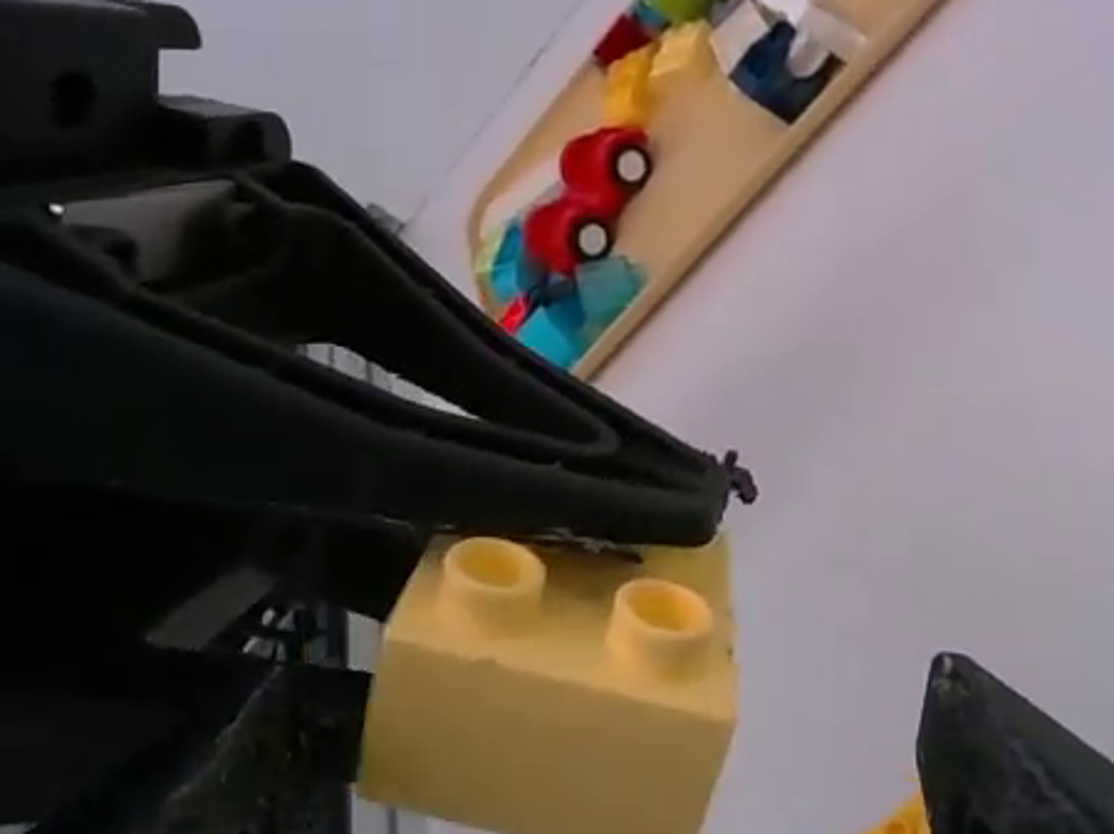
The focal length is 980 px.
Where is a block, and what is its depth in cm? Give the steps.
Pixel: (550, 706)
Endpoints: (385, 638), (733, 715)
Size in the image = √((733 − 385)² + (715 − 638)²) = 356 px
True size ≈ 3.1 cm
Depth = focal length × true size ÷ size in the image = 980 × 3.1 ÷ 356 = 8.5 cm
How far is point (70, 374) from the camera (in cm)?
8.6
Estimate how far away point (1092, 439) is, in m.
0.29
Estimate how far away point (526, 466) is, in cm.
9.9
